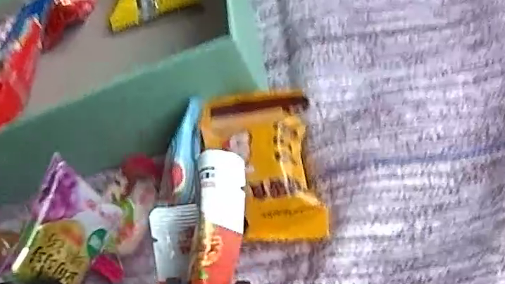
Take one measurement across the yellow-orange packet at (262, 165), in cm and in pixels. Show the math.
True size: about 7.1 cm
Endpoints: (248, 93), (278, 242)
Size in pixels = sqrt((278 - 248)^2 + (242 - 93)^2) = 152 px
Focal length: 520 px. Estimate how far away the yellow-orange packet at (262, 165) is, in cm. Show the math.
Distance from the camera = focal length * true size / size in pixels = 520 * 7.1 / 152 = 24.3 cm
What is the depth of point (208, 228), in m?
0.144
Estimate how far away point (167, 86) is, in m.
0.248
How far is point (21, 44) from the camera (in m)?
0.347
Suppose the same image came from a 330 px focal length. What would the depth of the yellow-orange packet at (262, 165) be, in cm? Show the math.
Distance from the camera = focal length * true size / size in pixels = 330 * 7.1 / 152 = 15.4 cm
